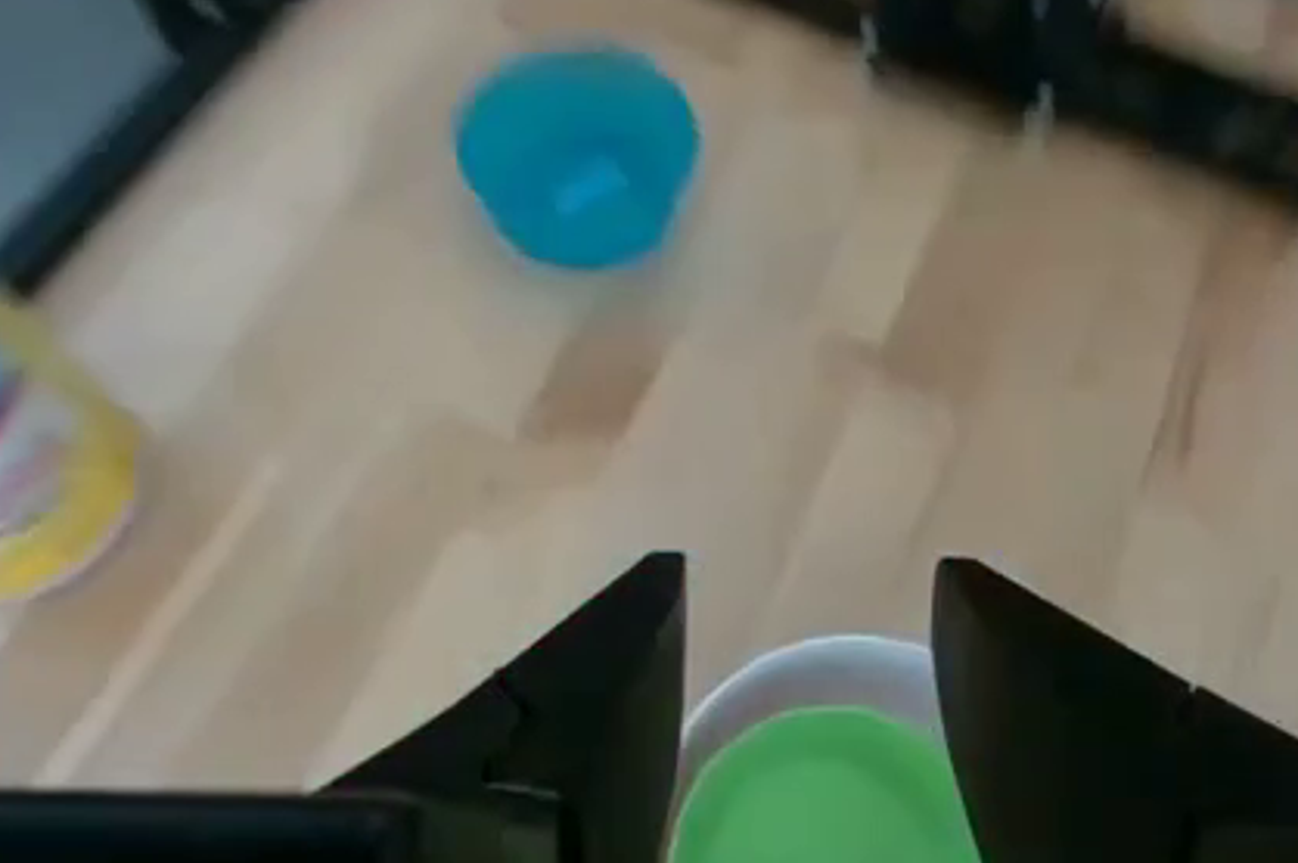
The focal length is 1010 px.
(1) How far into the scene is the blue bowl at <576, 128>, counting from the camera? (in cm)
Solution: 53.1 cm
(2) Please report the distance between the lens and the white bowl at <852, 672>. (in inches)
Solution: 14.6 in
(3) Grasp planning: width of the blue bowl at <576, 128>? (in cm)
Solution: 11.8 cm
